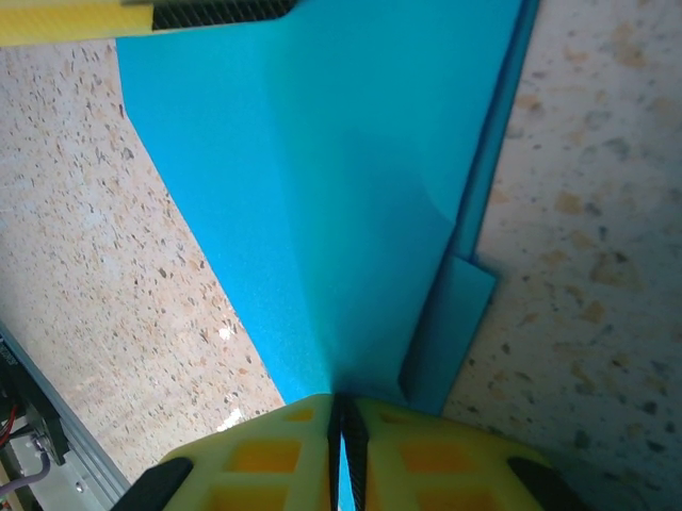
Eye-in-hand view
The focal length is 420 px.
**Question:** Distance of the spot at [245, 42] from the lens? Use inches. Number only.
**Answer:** 3.0

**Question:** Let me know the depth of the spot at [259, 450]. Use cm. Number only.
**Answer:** 6.9

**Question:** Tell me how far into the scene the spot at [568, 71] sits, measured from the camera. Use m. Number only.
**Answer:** 0.047

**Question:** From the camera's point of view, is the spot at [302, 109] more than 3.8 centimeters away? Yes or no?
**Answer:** yes

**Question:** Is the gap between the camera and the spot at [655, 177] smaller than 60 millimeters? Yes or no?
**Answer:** yes

